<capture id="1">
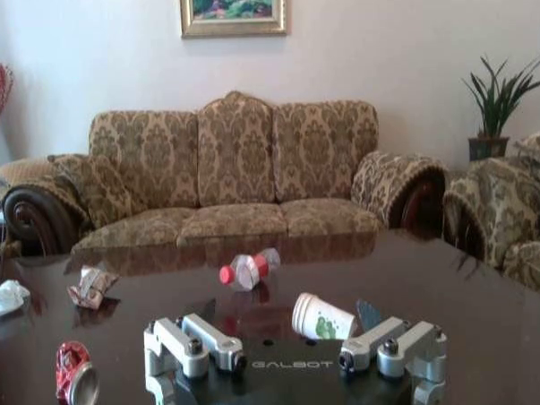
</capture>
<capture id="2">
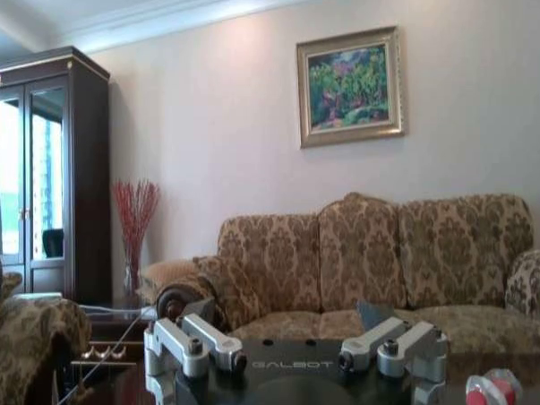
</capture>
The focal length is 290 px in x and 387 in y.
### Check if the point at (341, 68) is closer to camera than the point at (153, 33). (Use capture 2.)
Yep.

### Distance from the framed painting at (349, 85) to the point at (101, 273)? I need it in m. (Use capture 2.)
2.39 m.

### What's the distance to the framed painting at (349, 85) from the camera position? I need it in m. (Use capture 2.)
2.29 m.

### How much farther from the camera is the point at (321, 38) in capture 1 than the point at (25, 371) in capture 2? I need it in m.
1.25 m.

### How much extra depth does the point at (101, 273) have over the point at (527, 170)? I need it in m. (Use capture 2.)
0.48 m.

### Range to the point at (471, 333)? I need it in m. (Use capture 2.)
1.23 m.

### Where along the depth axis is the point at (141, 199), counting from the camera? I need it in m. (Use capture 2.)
2.51 m.

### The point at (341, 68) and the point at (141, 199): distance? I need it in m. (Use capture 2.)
1.86 m.

